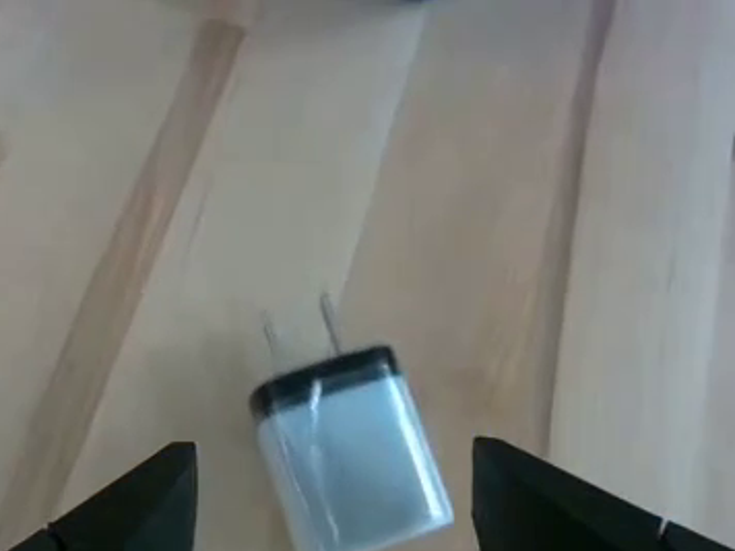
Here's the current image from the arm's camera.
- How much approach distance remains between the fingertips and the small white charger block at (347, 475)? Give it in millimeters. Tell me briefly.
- About 10 mm, forward only.
